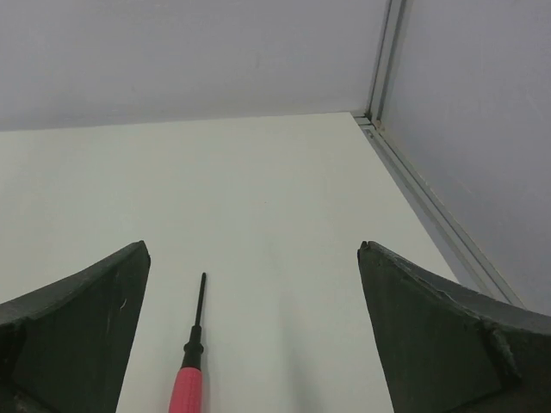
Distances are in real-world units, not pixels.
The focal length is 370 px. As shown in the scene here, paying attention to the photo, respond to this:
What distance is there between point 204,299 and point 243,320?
0.043 meters

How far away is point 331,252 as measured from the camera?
1.304ft

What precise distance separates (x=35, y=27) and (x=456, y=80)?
1.868ft

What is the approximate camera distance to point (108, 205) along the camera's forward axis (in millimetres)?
447

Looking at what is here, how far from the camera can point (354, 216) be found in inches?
17.45

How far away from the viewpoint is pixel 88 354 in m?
0.094

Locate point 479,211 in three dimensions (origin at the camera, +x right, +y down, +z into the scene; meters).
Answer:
(0.235, 0.005, 0.442)

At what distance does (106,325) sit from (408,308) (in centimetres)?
8.6

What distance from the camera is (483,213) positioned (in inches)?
17.16

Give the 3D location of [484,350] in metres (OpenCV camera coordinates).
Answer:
(0.038, 0.026, 0.070)

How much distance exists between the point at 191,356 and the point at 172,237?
6.07 inches

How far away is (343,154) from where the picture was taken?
1.797 ft

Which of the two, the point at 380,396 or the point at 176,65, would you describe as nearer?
the point at 380,396

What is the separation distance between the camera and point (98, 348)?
10.0 centimetres

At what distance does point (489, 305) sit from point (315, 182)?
16.14 inches

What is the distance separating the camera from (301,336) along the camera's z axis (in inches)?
12.54

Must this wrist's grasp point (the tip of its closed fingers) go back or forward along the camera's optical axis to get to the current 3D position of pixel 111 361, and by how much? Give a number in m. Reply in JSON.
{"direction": "back", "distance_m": 0.040}

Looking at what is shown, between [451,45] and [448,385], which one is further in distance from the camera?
[451,45]

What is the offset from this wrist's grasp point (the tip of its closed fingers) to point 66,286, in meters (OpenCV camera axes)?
(-0.045, 0.004, -0.056)

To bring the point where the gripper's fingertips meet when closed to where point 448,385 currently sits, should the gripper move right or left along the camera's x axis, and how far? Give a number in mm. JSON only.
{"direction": "right", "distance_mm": 47}

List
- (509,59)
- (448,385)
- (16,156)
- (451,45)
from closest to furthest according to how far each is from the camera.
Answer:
(448,385) → (509,59) → (451,45) → (16,156)

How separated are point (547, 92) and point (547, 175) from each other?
0.075 meters

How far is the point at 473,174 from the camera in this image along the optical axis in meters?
0.446

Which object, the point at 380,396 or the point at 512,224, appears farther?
the point at 512,224

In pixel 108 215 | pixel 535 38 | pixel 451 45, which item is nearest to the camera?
pixel 535 38

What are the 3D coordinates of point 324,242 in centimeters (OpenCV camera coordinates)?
(5.2, 3.9, 40.8)

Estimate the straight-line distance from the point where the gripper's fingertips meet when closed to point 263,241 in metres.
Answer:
0.258
